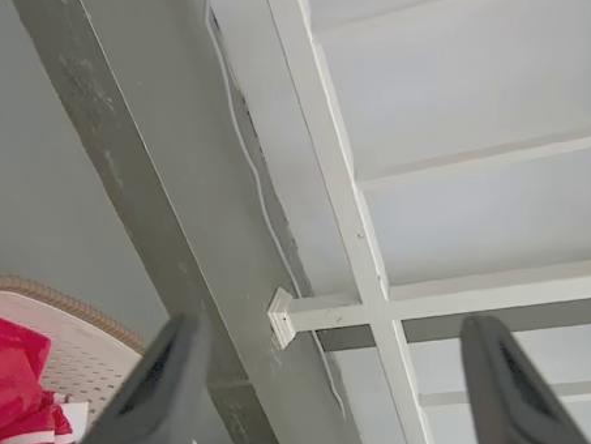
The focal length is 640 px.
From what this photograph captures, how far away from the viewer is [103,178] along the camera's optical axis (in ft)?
2.50

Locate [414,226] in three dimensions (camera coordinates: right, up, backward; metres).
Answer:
(0.206, -0.008, -1.120)

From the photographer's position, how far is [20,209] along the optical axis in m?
0.64

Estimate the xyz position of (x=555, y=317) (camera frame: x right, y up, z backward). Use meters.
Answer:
(0.449, -0.165, -1.086)

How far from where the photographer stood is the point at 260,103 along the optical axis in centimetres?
108.5

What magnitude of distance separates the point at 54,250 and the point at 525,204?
749mm

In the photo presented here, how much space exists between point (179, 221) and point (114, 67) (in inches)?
7.25

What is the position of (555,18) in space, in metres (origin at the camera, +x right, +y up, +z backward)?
(0.368, 0.287, -0.934)

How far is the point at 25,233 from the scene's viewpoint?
2.099 feet

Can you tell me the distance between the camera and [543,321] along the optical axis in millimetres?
1090

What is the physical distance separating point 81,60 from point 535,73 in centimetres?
64.6

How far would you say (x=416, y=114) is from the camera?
104.3cm

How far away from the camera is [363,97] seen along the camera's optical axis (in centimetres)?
104.9

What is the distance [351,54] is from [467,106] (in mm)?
198

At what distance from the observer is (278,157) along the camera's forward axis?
1.12 metres

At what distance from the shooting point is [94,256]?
2.387 feet

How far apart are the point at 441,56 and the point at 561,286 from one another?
389mm
